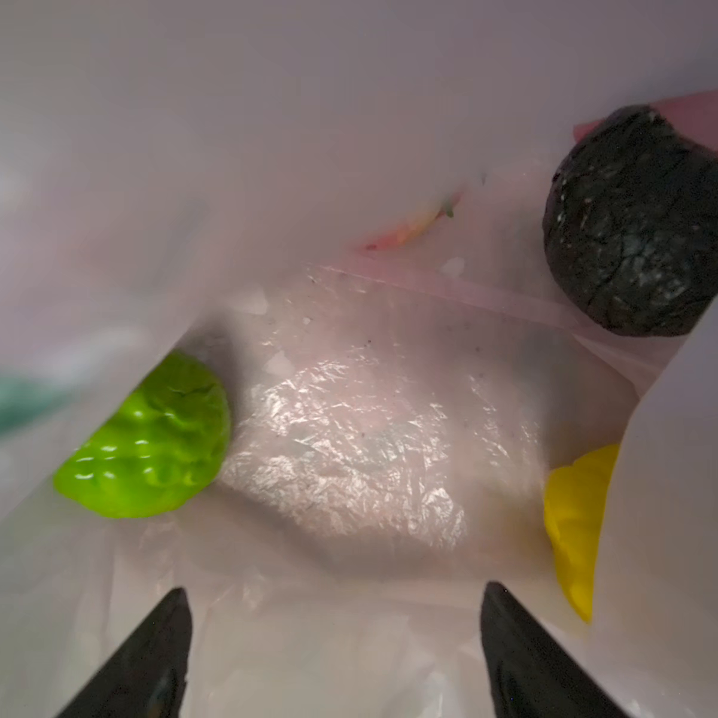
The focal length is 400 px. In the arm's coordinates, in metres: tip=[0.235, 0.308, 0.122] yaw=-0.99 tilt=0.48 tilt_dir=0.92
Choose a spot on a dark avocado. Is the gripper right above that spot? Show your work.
Dark avocado: pixel (653, 224)
Where the gripper would land: (362, 476)
Error right in the image ≈ 0.096 m
Error up in the image ≈ 0.096 m
Image right, in the arm's axes = (cos(yaw), sin(yaw)) = (cos(-0.99), sin(-0.99)) = (0.549, -0.836)
Image up, in the arm's axes = (-sin(yaw), cos(yaw)) = (0.836, 0.549)
Move = error right × image right + error up × image up = 0.096 × (0.549, -0.836) + 0.096 × (0.836, 0.549) = (0.133, -0.028) m
New position = tip + move = (0.235, 0.308) + (0.133, -0.028) = (0.368, 0.280) m
Length of the move = √(0.133² + (-0.028)²) = 0.136 m
Lined up (within 0.02 m)? 0.136 ≥ 0.02, so no
